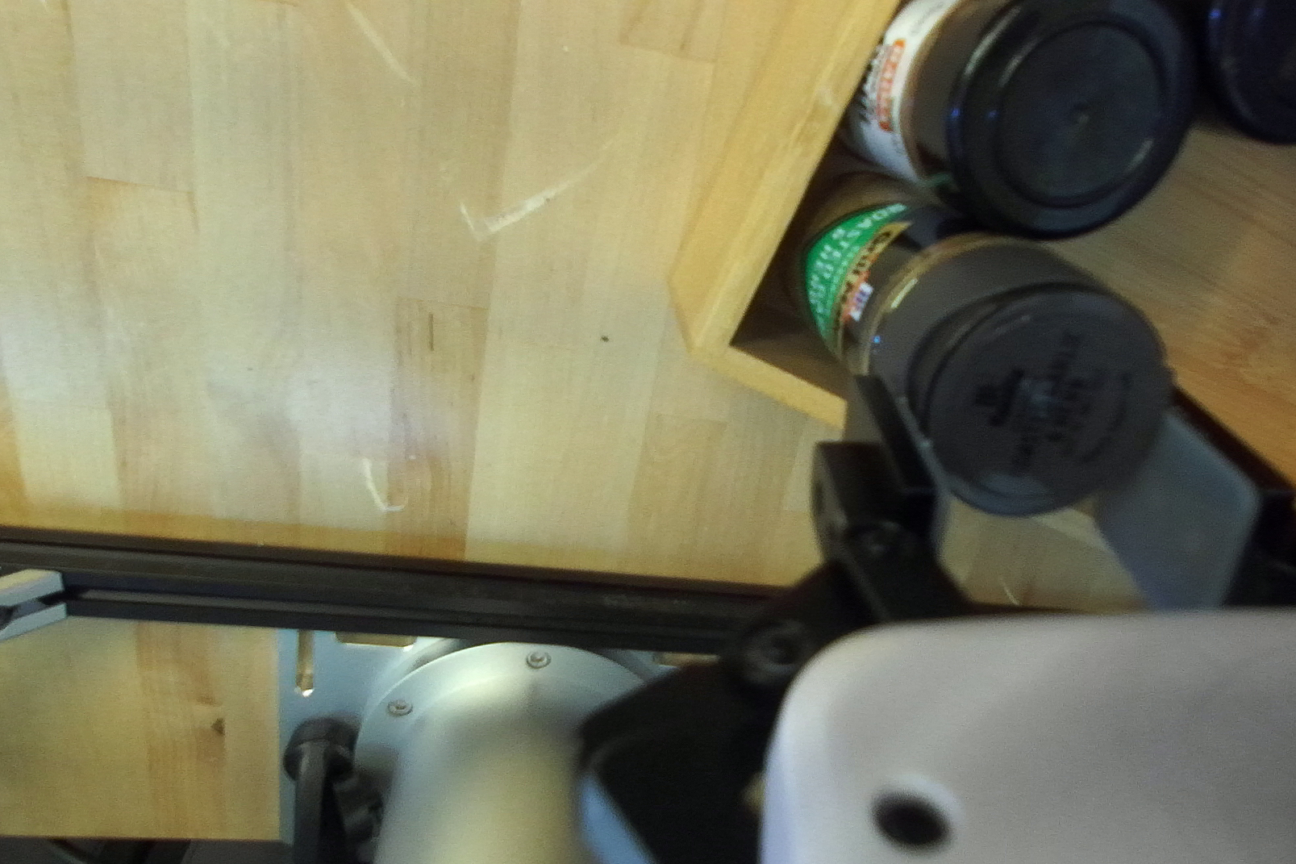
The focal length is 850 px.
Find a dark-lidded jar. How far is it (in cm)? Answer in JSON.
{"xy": [1011, 352], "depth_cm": 13.4}
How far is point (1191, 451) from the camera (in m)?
0.139
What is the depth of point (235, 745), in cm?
33.9
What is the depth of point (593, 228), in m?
0.262
